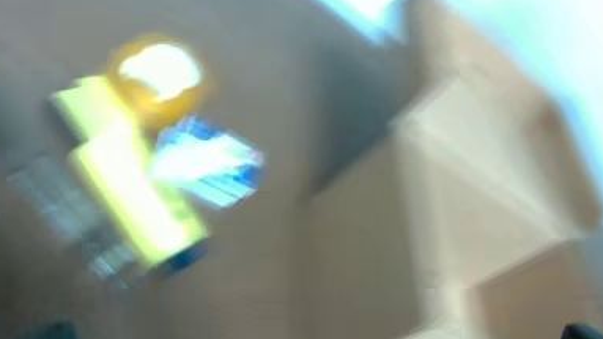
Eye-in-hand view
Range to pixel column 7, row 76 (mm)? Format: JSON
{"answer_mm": 274}

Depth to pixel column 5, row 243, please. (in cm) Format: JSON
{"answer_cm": 22.7}

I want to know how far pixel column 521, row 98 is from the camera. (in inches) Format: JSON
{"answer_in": 18.3}

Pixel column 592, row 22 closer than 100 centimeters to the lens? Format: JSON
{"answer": true}

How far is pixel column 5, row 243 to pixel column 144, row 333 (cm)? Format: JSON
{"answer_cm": 7.4}

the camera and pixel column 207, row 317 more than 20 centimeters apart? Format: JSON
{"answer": true}

